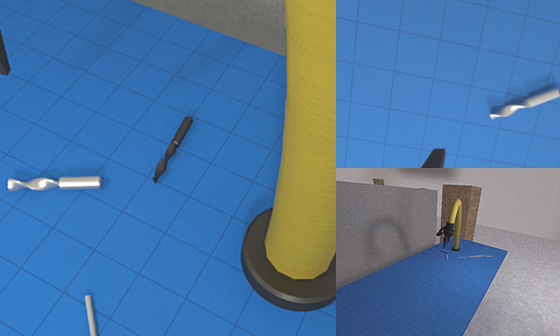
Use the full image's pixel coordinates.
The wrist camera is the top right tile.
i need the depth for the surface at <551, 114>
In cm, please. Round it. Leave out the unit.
22
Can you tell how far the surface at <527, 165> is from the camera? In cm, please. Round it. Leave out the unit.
23
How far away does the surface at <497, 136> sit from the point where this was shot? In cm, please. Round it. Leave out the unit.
23
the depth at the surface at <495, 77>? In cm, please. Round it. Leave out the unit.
22
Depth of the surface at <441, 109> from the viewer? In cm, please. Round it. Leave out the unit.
23
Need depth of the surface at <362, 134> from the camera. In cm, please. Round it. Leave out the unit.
24
